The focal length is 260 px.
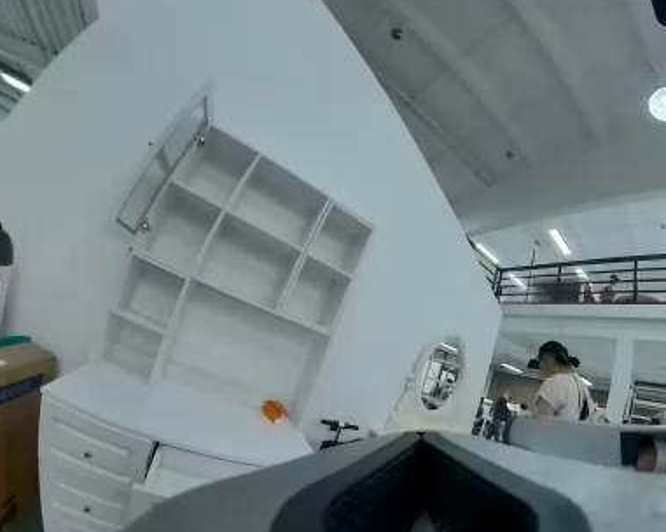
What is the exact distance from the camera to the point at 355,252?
149.1 cm

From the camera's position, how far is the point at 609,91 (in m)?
2.372

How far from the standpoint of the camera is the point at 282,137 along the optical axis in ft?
5.074

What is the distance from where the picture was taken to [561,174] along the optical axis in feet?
11.939

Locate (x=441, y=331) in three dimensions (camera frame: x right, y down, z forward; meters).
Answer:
(0.793, 0.488, 1.810)

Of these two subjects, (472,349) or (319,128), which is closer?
(319,128)

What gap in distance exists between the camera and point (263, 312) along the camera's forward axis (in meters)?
1.426

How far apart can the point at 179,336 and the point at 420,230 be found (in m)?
1.607

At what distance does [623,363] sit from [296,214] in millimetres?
3781

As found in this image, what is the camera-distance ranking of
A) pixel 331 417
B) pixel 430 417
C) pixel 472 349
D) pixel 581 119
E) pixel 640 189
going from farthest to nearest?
pixel 581 119 → pixel 640 189 → pixel 472 349 → pixel 430 417 → pixel 331 417

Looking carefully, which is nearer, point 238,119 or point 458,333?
point 238,119

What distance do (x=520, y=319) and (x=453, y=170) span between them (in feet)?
11.625

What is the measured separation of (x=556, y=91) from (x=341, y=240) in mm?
4633

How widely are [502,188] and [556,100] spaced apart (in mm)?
2089

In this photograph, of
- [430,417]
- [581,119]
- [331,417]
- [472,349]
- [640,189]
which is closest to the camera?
[331,417]

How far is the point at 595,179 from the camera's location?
302.6cm

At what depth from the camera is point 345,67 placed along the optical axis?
177.8 cm

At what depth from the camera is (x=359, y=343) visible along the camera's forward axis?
1.557 metres

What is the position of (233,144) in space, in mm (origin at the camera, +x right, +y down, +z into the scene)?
(-495, -580, 1282)

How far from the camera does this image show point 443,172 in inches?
214.88

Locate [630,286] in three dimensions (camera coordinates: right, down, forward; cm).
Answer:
(389.4, 13.1, 210.3)

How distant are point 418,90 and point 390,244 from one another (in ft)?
14.017

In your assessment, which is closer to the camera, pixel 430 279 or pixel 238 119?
pixel 238 119
